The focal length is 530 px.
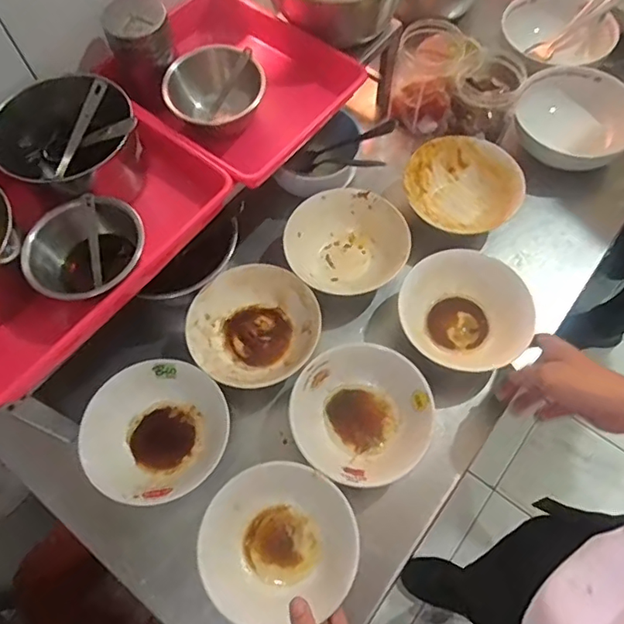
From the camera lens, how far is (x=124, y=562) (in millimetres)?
571

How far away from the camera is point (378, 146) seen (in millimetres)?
824

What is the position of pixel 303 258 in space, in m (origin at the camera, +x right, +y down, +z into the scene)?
(-0.012, -0.070, 0.689)

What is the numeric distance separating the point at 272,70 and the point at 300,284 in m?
0.287

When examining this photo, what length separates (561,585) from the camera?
1.361ft

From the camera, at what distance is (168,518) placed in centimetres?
58.8

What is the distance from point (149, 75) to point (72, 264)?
0.819 feet

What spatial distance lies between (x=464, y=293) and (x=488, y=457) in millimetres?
931

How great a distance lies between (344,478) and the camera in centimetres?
55.4

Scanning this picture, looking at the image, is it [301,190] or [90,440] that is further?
[301,190]

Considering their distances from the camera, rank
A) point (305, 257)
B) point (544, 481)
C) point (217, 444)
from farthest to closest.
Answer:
point (544, 481), point (305, 257), point (217, 444)

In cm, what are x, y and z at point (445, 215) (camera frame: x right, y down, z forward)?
(18.8, -13.6, 74.8)

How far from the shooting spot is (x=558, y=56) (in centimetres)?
86.7

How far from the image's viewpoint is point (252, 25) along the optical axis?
68.7cm

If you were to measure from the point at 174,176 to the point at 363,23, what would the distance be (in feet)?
1.014

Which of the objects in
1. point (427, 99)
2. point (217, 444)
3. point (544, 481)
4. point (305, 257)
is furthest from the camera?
point (544, 481)

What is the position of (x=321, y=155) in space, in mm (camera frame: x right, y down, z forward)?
(14, -228, 773)

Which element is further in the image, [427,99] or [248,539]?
[427,99]

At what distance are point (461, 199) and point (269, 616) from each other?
57.5 cm

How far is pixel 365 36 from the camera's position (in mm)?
681

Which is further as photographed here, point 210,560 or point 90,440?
point 90,440

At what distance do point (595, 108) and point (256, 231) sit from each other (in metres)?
0.539

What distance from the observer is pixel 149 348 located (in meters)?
0.704
